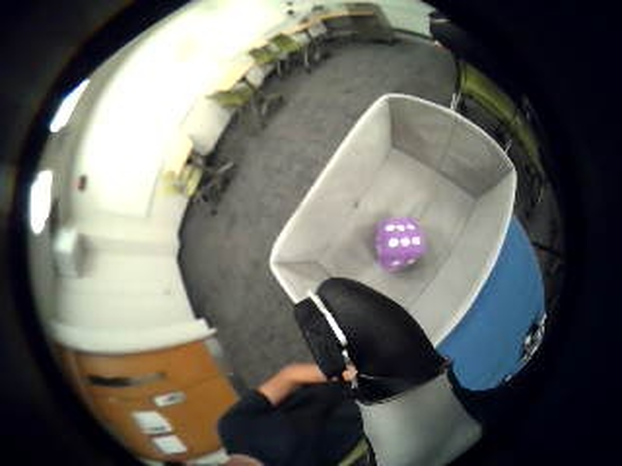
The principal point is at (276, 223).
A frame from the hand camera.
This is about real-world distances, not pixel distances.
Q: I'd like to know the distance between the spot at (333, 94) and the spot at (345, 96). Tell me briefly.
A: Roughly 0.5 ft in a straight line.
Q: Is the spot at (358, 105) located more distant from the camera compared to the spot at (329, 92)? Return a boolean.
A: false
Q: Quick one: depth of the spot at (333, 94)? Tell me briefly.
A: 4.2 ft.
